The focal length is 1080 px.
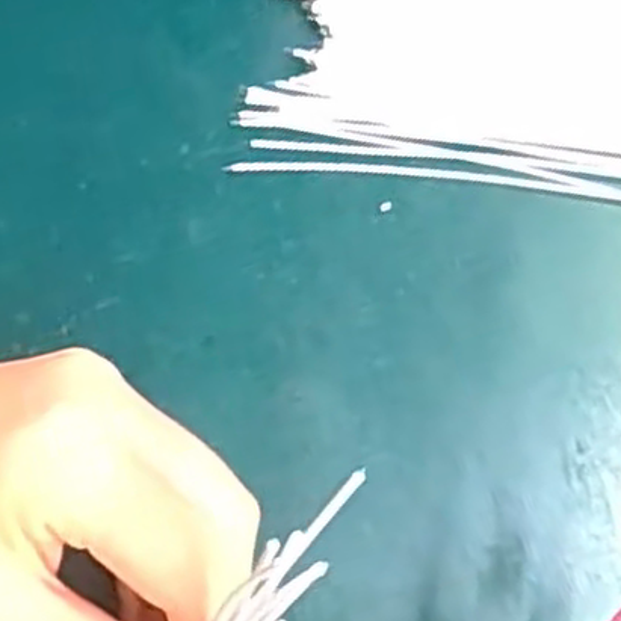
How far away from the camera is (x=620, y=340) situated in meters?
0.31

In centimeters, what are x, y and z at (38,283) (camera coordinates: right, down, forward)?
(-7.9, -0.8, 30.8)

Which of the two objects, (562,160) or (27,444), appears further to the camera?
(562,160)

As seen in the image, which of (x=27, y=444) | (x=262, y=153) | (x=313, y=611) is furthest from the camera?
(x=262, y=153)

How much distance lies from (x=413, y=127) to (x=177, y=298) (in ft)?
0.28

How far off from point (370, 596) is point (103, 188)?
0.14m

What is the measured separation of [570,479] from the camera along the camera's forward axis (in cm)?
30.3

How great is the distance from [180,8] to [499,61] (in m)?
0.10

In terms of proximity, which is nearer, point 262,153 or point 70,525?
point 70,525

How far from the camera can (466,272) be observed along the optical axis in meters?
0.31

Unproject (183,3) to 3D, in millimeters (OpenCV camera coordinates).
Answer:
(-39, -93, 326)

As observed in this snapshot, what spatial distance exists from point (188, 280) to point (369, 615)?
0.11 meters

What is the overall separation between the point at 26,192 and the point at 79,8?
0.199 feet

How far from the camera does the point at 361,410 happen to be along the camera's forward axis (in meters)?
0.30

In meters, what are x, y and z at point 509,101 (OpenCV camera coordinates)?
(0.059, -0.062, 0.325)

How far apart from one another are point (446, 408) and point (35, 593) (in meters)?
0.12

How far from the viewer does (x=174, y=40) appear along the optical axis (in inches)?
12.73

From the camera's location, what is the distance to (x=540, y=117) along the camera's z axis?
0.33 m

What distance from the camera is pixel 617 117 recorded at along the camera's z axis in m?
0.33

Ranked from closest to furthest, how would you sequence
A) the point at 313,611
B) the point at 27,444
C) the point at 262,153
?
the point at 27,444 < the point at 313,611 < the point at 262,153

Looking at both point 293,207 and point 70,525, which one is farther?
point 293,207

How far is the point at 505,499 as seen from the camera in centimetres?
30.1

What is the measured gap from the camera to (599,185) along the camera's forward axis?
32.2 cm
